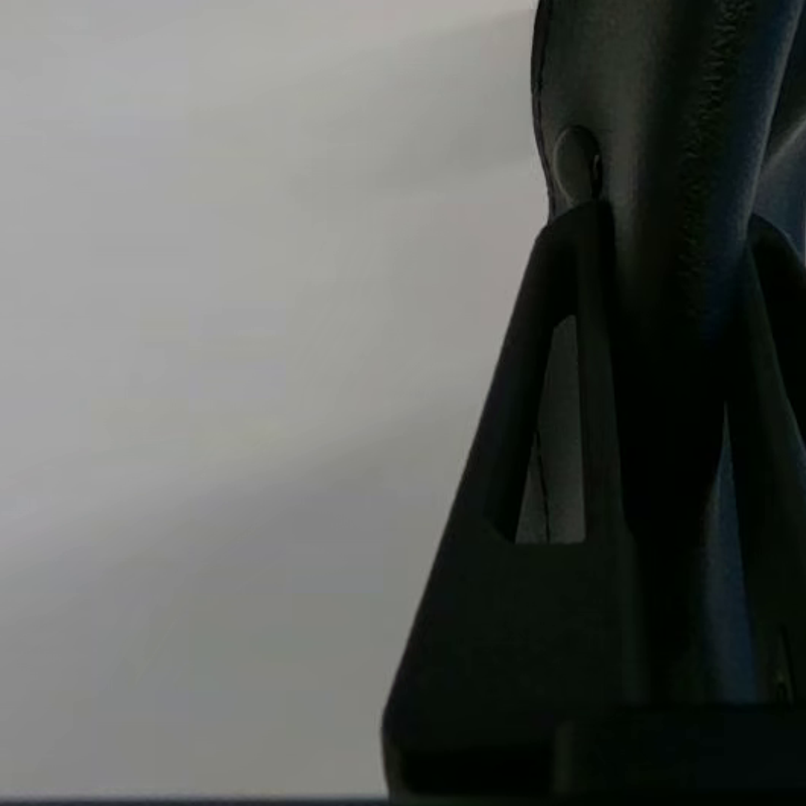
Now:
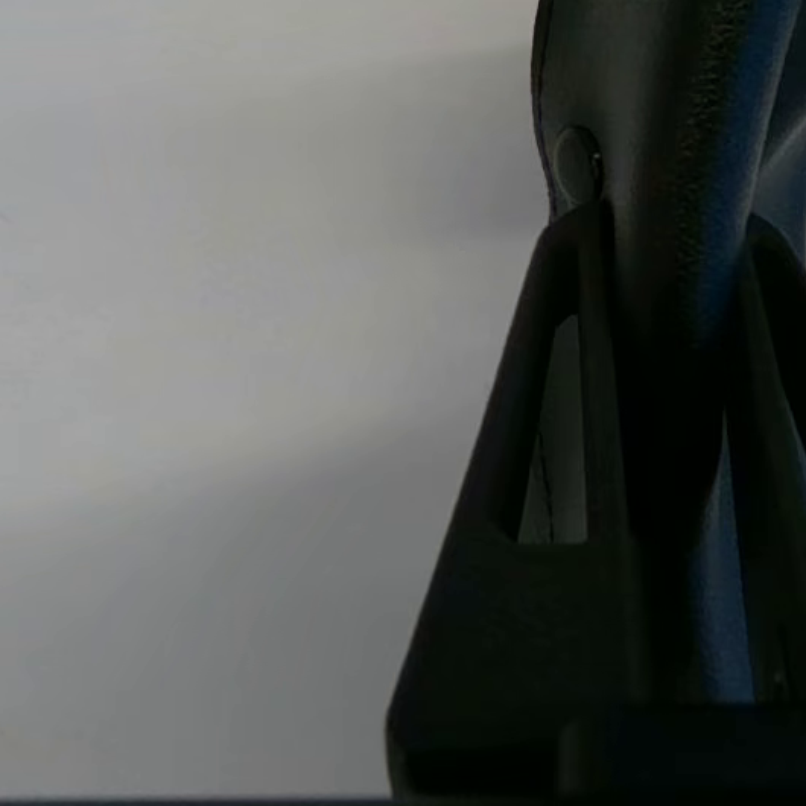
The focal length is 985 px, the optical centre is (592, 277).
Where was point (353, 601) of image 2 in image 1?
[411, 472]
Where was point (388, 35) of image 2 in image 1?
[382, 28]
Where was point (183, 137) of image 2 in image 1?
[231, 127]
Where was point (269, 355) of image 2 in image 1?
[322, 290]
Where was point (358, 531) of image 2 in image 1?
[408, 419]
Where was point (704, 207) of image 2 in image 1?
on the gripper
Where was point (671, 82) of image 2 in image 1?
on the gripper
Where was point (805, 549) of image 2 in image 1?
on the gripper
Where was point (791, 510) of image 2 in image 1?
on the gripper
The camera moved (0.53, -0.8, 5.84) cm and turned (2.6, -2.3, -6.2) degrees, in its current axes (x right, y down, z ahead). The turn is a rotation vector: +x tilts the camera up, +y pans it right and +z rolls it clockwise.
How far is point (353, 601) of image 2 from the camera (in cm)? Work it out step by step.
Same point in image 1: (411, 472)
Lens distortion: small
Corrected for the turn = (411, 472) rotated by (-2.6, 2.3, 6.2) degrees = (428, 499)
Disparity in y = 499 - 601 = -102 px
Pixels from centre = 499 - 277 = 222 px
Depth = (focal length * move down - pixels from centre * move ahead) / disparity = (985 * (-0.8) - 222 * 5.84) / (-102) = (-788 - 1296.48) / (-102) = -2084.48 / (-102) = 20.4 cm
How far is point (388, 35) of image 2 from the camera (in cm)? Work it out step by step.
Same point in image 1: (382, 28)
Lens distortion: small
Corrected for the turn = (382, 28) rotated by (-2.6, 2.3, 6.2) degrees = (450, 58)
Disparity in x = 450 - 388 = 62 px
Pixels from centre = 450 - 592 = -142 px
Depth = (focal length * move right - pixels from centre * move ahead) / disparity = (985 * 0.53 - (-142) * 5.84) / 62 = (522.05 - (-829.28)) / 62 = 1351.33 / 62 = 21.8 cm
